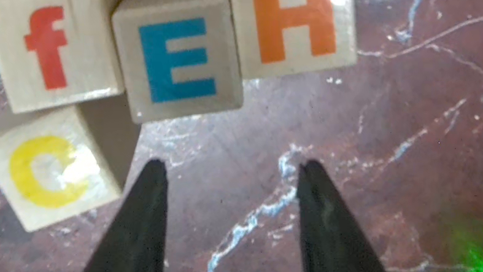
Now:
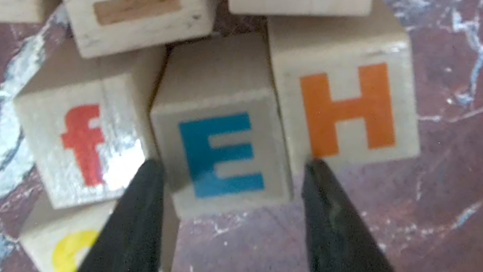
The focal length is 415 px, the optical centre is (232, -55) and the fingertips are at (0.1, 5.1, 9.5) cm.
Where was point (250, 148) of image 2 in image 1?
[204, 53]
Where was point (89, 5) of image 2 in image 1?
out of view
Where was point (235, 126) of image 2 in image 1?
[191, 31]
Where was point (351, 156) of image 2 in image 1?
[296, 63]
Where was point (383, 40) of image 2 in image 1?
out of view
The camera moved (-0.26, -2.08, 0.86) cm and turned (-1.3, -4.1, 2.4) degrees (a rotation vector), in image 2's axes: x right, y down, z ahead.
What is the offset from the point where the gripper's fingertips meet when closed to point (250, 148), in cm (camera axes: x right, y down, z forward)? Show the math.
Match in image 1: (204, 53)
Lens distortion: small
With the camera's turn undone = (204, 53) rotated by (1.3, 4.1, -2.4) degrees = (238, 43)
Shift in y = 43 - 148 = -105 px
Pixels from centre = 43 - (-55) = 98 px
Depth = (focal length * move down - pixels from centre * move ahead) / shift = (415 * (-2.08) - 98 * 0.86) / (-105) = (-863.2 - 84.28) / (-105) = -947.48 / (-105) = 9.0 cm
Right of the camera ~ 0.4 cm
Down from the camera ~ 4.1 cm
Offset = (right, down, depth) - fingertips = (0.4, 4.1, 9.0) - (0.1, 5.1, 9.5) = (0.3, -1.0, -0.5) cm
Would the fingertips close on that exact spot? maybe
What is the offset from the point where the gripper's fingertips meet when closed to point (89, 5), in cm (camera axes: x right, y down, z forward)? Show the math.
Match in image 1: out of view, so can't triangulate
Depth ~ 8.8 cm
Right of the camera = (x - centre x) * depth / focal length = (89 - 232) * 8.8 / 415 = -3.0 cm
Down from the camera = (y - centre y) * depth / focal length = (5 - (-55)) * 8.8 / 415 = 1.3 cm
Offset = (right, down, depth) - fingertips = (-3.0, 1.3, 8.8) - (0.1, 5.1, 9.5) = (-3.1, -3.8, -0.7) cm
Would the fingertips close on that exact spot? no
